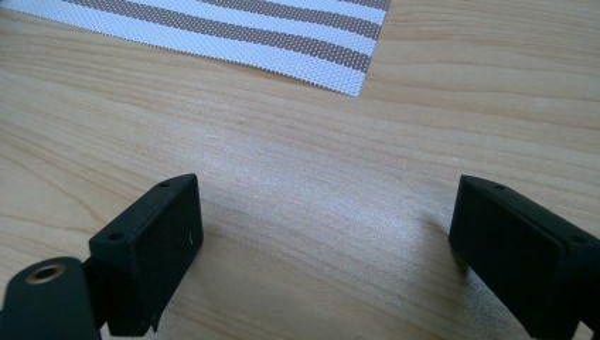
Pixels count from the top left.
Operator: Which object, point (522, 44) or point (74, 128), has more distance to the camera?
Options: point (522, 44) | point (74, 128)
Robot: point (522, 44)
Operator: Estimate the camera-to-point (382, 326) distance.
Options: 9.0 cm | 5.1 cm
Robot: 9.0 cm
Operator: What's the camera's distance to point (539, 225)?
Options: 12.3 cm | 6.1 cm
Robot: 6.1 cm
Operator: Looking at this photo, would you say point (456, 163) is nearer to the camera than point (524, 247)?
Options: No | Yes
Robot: No
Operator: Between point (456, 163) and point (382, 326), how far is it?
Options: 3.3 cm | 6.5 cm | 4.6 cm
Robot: 6.5 cm
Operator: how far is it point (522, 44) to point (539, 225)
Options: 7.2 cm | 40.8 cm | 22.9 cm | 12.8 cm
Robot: 12.8 cm
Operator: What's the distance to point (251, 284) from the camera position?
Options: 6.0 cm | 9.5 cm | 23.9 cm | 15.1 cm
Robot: 9.5 cm
